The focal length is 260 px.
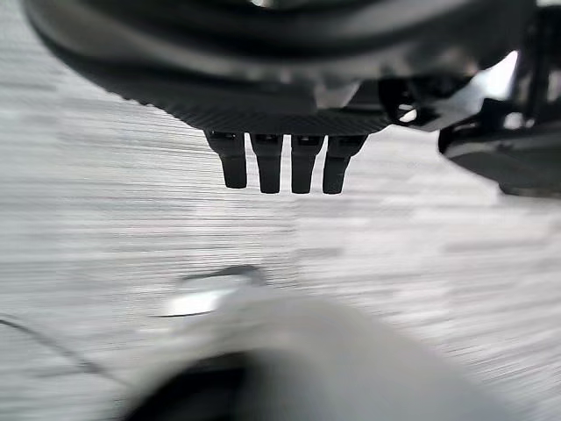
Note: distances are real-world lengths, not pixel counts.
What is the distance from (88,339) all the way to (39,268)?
17.1 cm

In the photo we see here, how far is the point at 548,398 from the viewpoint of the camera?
3.009 ft

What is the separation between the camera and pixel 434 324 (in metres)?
0.791

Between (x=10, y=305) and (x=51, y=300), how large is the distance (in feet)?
0.236

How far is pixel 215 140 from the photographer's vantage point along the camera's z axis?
10.9 centimetres

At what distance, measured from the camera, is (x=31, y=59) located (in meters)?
0.526

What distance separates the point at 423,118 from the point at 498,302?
1.088m

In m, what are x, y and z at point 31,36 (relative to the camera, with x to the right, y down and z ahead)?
(-0.535, -0.376, 0.525)

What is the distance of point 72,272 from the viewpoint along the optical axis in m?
0.538

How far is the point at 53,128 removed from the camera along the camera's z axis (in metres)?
0.536

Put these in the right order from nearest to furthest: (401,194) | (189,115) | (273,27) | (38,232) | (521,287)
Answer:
(273,27) → (189,115) → (38,232) → (401,194) → (521,287)

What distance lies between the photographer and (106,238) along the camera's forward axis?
0.555 meters

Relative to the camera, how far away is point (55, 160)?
0.536 meters

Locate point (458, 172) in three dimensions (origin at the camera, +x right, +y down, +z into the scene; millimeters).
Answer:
(551, -159, 879)

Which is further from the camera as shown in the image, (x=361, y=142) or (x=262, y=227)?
(x=262, y=227)

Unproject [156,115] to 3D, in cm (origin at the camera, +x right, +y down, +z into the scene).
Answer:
(-30.4, -23.4, 59.3)

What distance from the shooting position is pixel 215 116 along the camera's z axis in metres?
0.068

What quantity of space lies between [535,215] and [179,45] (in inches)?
51.82

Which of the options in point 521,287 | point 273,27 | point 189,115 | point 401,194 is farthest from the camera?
point 521,287

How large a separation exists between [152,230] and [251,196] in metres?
0.228

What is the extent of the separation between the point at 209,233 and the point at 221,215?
0.051 metres

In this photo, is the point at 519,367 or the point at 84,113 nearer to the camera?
the point at 84,113

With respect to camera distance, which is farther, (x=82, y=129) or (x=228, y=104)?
(x=82, y=129)
